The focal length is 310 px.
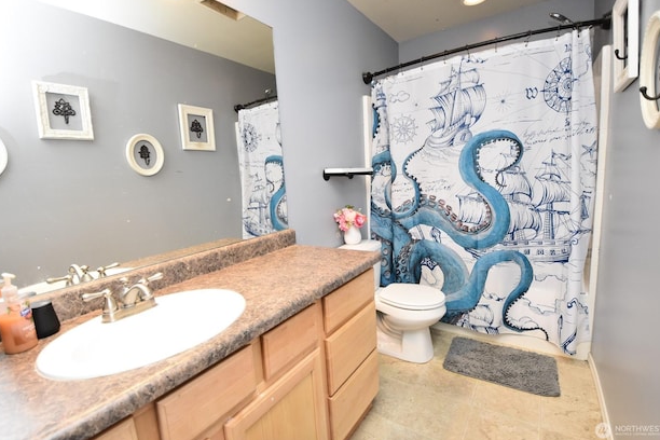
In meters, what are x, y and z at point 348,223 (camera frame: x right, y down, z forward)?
(0.13, 0.03, 2.11)

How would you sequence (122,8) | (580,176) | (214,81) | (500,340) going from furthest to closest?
(500,340), (580,176), (214,81), (122,8)

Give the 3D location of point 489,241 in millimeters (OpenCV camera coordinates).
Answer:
(1044, 138, 2069)

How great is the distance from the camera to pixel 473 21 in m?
2.48

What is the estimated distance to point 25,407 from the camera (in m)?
0.56

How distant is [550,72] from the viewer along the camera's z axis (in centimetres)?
179

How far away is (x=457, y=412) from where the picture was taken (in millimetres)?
1608

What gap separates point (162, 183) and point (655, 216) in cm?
169

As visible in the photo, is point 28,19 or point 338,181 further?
point 338,181

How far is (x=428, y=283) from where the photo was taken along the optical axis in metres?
2.31

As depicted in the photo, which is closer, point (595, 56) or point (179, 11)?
point (179, 11)

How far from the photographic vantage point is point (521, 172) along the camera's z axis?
192 cm

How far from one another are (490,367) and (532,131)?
1.45 metres

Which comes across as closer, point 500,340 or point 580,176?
point 580,176

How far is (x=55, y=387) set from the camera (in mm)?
608

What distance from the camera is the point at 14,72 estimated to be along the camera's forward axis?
87 centimetres

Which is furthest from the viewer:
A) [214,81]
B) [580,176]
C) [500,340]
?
[500,340]

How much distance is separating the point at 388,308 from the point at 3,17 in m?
2.02

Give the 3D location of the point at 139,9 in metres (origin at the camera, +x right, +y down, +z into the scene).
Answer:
(-0.69, -0.76, 1.13)

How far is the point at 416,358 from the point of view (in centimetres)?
203

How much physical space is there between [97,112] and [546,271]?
238 cm

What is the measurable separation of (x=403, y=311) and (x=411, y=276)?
516 mm

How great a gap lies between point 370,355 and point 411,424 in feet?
1.42
